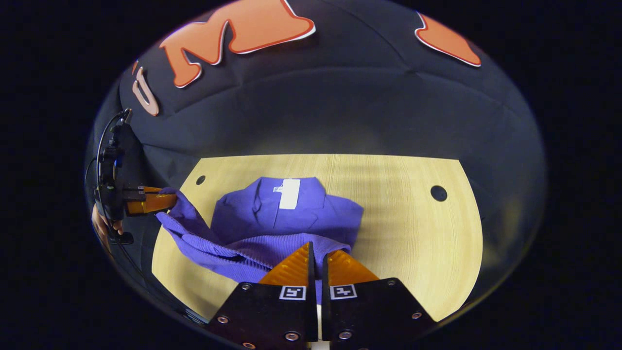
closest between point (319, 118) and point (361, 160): Point (319, 118)
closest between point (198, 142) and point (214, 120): Point (214, 120)
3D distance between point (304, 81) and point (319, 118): 10.5 cm
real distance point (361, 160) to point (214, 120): 44.5 cm
